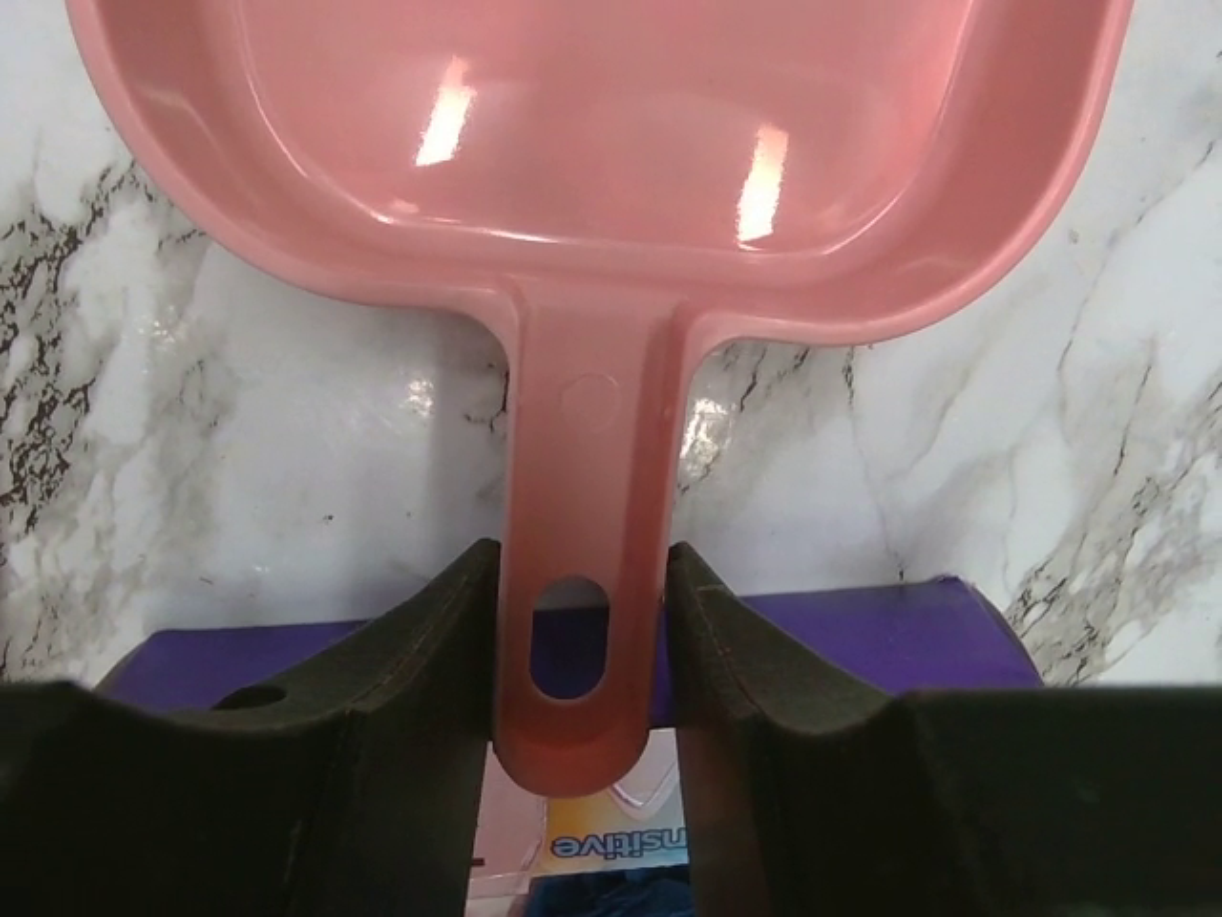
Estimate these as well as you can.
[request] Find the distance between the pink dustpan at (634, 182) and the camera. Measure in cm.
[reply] ~12.8 cm
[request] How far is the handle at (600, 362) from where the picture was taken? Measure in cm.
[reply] ~10.8 cm
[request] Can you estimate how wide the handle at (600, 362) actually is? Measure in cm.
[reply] ~2.5 cm
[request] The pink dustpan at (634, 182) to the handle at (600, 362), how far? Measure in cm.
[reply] ~3.9 cm
